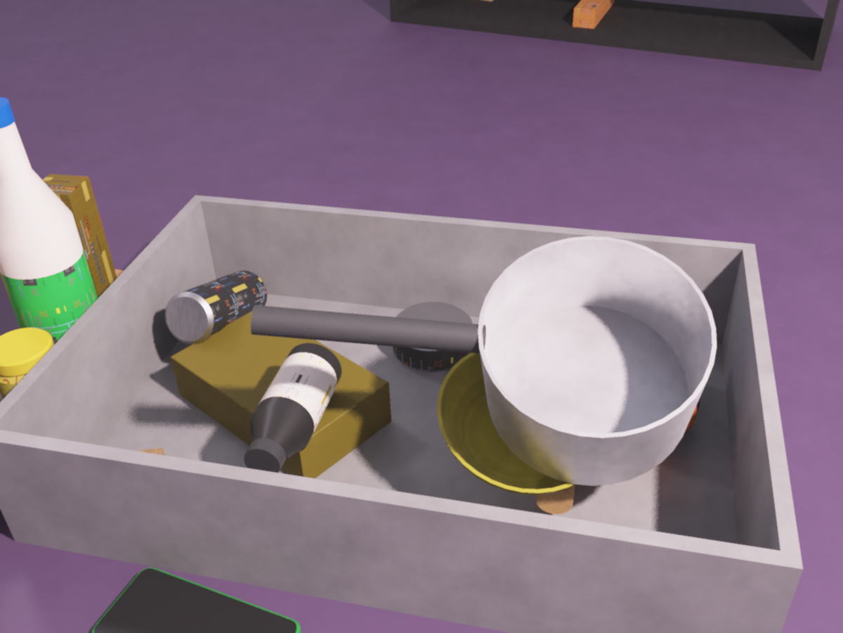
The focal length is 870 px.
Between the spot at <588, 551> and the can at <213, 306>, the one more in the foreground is the spot at <588, 551>.
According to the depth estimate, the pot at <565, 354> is 72.4 centimeters from the camera.
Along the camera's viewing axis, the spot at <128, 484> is 64.8 centimeters out.
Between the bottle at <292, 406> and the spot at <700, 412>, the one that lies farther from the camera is the spot at <700, 412>.
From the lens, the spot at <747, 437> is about 71.1 centimeters away.
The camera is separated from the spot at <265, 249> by 98.2 centimeters.
